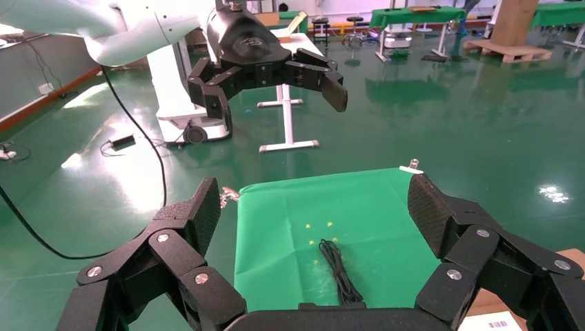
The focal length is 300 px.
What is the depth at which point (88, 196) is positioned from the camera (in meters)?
1.683

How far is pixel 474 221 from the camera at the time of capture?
0.354 ft

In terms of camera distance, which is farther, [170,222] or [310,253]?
[310,253]

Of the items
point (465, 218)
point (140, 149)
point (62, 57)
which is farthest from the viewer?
point (62, 57)

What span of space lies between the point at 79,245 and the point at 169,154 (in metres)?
0.802

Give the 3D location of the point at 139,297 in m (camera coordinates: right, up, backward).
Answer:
(-0.049, -0.041, -0.094)

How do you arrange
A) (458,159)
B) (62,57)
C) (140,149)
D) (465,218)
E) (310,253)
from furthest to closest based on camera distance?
1. (62,57)
2. (140,149)
3. (458,159)
4. (310,253)
5. (465,218)

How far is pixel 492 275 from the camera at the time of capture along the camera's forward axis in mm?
98

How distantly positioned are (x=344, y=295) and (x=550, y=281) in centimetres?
59.3

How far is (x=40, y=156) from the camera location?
2.098 meters

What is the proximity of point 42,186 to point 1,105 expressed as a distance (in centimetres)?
145.3

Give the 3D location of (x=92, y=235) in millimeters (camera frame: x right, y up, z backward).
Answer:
(-961, -318, -1420)

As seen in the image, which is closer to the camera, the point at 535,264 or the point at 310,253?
the point at 535,264

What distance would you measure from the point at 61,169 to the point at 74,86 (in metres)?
2.056

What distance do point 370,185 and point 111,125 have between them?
2.380m

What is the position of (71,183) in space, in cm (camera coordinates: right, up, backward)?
(-135.2, -8.6, -180.7)

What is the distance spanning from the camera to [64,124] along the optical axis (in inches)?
100.52

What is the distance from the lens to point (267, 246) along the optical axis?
752mm

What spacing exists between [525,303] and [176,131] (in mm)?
2267

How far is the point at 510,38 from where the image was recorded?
3508mm

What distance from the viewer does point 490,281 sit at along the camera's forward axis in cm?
9.9

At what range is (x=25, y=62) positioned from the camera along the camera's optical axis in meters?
2.871

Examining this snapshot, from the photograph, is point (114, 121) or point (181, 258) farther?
point (114, 121)
